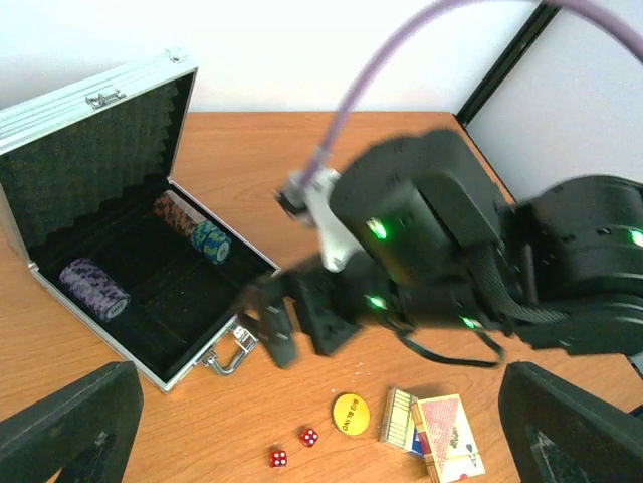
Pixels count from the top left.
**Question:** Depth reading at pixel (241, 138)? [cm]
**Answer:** 69.1 centimeters.

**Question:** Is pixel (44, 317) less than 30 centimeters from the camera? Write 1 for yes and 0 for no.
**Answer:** 0

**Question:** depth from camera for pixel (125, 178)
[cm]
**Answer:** 48.1 centimeters.

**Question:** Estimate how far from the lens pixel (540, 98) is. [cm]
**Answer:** 83.6 centimeters.

